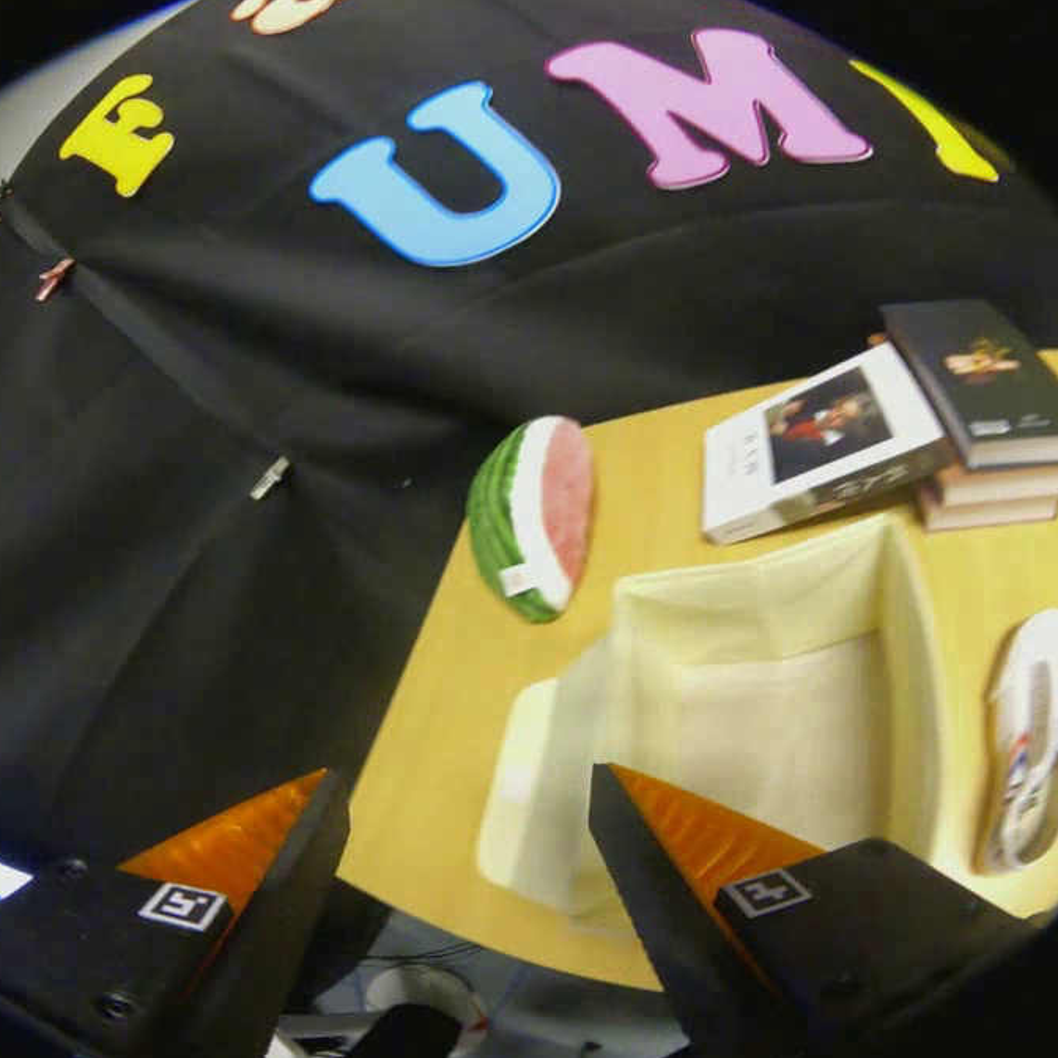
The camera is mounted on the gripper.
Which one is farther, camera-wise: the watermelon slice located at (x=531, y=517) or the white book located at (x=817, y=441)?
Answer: The watermelon slice.
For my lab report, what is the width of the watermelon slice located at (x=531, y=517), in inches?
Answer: Around 6.0 in.
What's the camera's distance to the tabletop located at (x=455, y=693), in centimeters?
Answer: Around 63.5 cm.
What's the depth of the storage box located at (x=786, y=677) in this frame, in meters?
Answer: Around 0.368 m.
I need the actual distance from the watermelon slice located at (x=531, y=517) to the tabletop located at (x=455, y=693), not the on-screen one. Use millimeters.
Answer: Around 268 mm.
